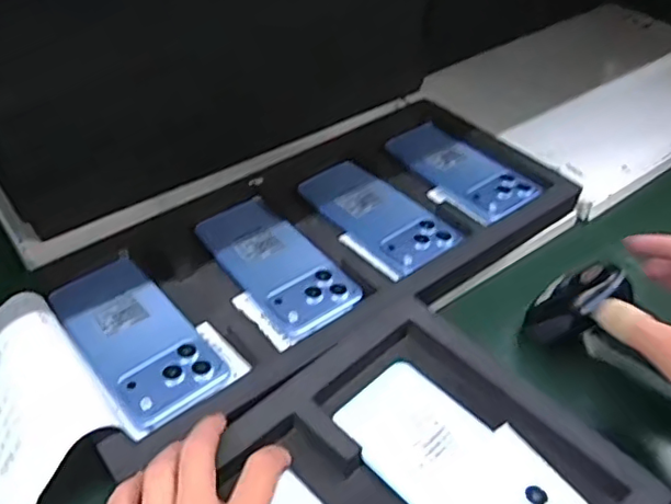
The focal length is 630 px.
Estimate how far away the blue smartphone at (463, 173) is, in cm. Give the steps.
Edge pixels: (392, 138), (517, 209)
Actual span across the line of sight ≈ 14.6 cm
Apparent span = √((517 − 392)² + (209 − 138)²) = 144 px
Distance from the camera = focal length × actual span ÷ apparent span = 630 × 14.6 ÷ 144 = 63.9 cm
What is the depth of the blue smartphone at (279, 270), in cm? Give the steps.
Edge pixels: (230, 208), (329, 323)
Actual span across the line of sight ≈ 13.0 cm
Apparent span = √((329 − 230)² + (323 − 208)²) = 152 px
Distance from the camera = focal length × actual span ÷ apparent span = 630 × 13.0 ÷ 152 = 53.9 cm
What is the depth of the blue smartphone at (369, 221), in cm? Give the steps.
Edge pixels: (317, 175), (431, 260)
Actual span across the line of sight ≈ 13.3 cm
Apparent span = √((431 − 317)² + (260 − 175)²) = 142 px
Distance from the camera = focal length × actual span ÷ apparent span = 630 × 13.3 ÷ 142 = 59.0 cm
